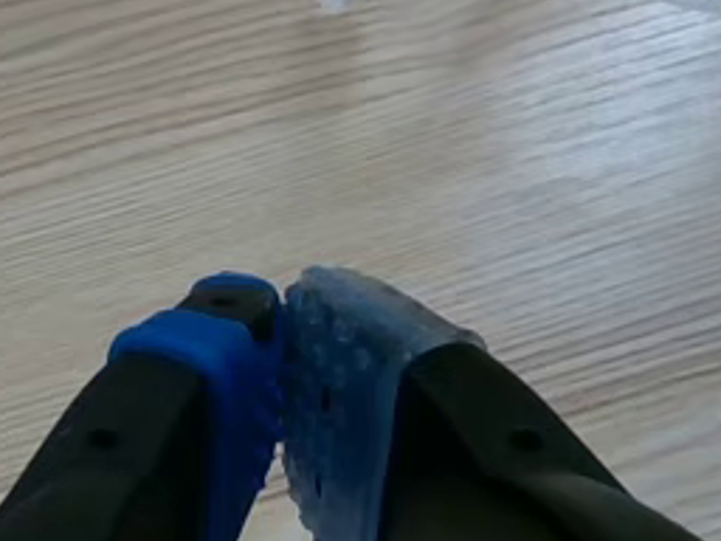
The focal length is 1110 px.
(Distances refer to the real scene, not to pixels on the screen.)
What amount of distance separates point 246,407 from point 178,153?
0.162m

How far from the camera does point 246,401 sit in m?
0.106

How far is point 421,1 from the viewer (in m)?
0.273

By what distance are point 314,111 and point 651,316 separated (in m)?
0.088

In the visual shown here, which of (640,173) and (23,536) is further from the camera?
(640,173)

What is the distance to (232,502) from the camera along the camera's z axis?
10.8 cm

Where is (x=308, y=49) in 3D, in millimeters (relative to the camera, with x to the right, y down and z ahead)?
(-13, -53, 269)

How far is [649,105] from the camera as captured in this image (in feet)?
0.853

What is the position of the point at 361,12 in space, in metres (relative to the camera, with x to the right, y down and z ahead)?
(0.000, -0.063, 0.272)

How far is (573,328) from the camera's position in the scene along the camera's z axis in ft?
0.794

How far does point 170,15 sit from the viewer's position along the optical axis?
10.78 inches

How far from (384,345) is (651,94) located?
18.0 cm

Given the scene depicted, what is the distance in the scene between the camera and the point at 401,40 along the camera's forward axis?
0.882ft

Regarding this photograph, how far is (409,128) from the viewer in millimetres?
260

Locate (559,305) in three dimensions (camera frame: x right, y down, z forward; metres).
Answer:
(0.041, 0.007, 0.244)

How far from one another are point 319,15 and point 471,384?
0.192 meters

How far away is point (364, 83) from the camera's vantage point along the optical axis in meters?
0.265

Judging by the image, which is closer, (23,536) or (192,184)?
(23,536)

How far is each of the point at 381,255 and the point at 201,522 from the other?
5.97 inches

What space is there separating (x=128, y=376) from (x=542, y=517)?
37 millimetres

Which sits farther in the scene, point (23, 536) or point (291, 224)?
point (291, 224)
